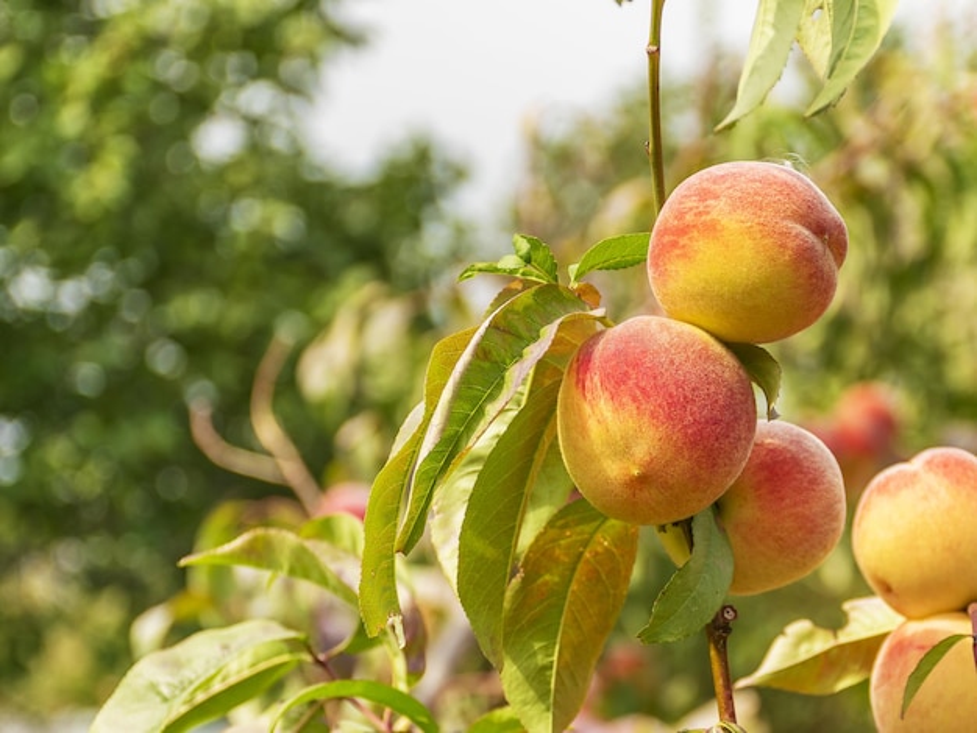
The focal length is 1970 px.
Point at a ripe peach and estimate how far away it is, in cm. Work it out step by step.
Position in the image: (654, 420)
Edge pixels: (640, 523), (667, 318)
Span in the image = √((667 − 640)² + (523 − 318)²) = 207 px
True span ≈ 7.0 cm
Distance = focal length × true span ÷ span in the image = 1970 × 7.0 ÷ 207 = 66.6 cm
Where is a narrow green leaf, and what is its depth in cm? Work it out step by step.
Position in the image: (394, 499)
Edge pixels: (369, 633), (447, 337)
Span in the image = √((447 − 369)² + (633 − 337)²) = 306 px
True span ≈ 10.2 cm
Distance = focal length × true span ÷ span in the image = 1970 × 10.2 ÷ 306 = 65.7 cm
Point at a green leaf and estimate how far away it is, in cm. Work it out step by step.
Position in the image: (514, 493)
Edge pixels: (486, 655), (570, 318)
Span in the image = √((570 − 486)² + (655 − 318)²) = 347 px
True span ≈ 12.7 cm
Distance = focal length × true span ÷ span in the image = 1970 × 12.7 ÷ 347 = 72.1 cm
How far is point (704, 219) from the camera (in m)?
0.685
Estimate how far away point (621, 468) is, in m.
0.670
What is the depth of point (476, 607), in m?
0.705
